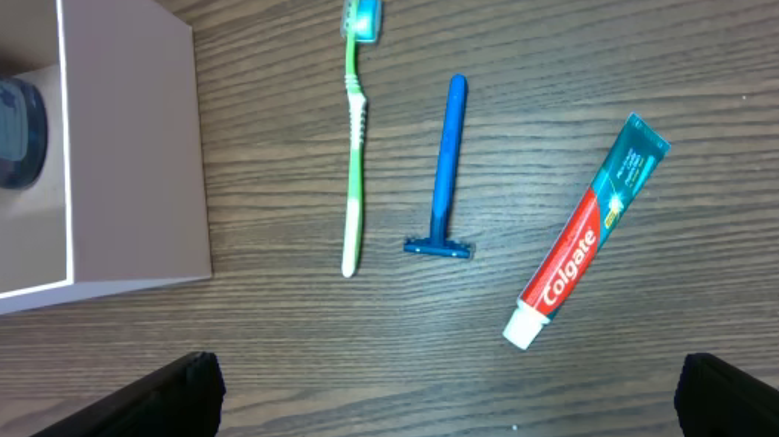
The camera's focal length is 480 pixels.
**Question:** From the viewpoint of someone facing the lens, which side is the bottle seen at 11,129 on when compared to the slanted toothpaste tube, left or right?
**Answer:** right

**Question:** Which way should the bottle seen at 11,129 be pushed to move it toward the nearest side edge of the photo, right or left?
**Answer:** left

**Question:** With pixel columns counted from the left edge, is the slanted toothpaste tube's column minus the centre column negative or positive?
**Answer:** positive

